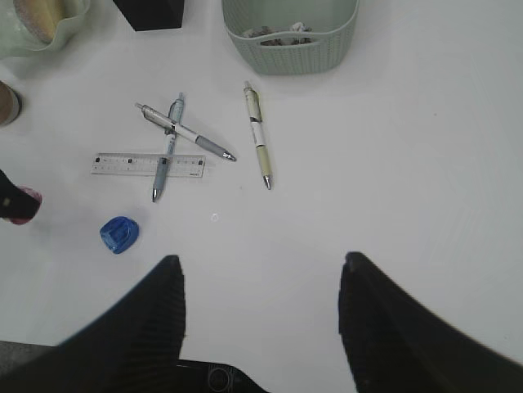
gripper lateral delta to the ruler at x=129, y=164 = left 16.1 cm
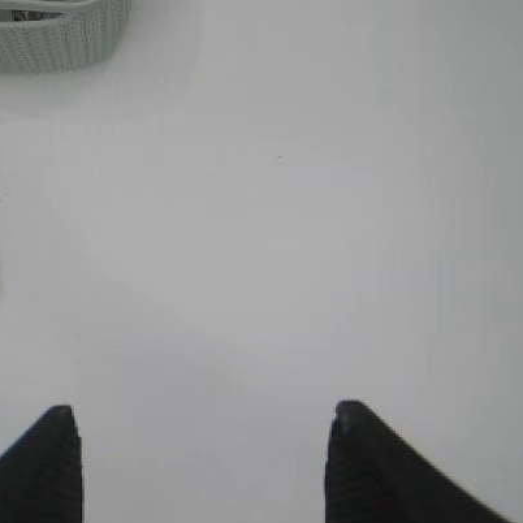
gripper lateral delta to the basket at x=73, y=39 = left 6.9 cm
